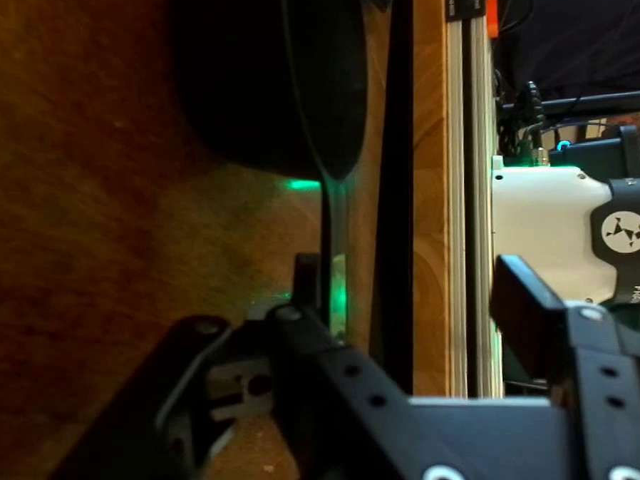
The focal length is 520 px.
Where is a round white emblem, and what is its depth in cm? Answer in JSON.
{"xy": [623, 229], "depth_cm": 44.9}
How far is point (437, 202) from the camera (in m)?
0.47
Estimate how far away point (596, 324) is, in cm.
12.0
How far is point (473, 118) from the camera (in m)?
0.49
